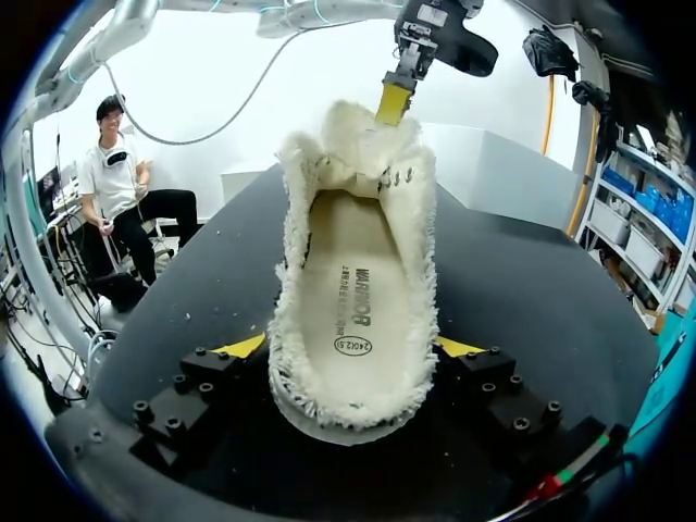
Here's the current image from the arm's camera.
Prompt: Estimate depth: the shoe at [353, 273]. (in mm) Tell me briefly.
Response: Looks like 145 mm.

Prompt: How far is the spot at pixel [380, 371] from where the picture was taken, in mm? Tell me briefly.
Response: Roughly 88 mm from the viewpoint.

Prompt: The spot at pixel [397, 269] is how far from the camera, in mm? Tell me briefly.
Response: Estimated at 150 mm.

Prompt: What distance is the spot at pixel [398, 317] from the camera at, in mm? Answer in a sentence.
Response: It's about 118 mm away.

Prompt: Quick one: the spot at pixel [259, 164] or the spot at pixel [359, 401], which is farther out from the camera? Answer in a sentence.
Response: The spot at pixel [259, 164] is deeper.

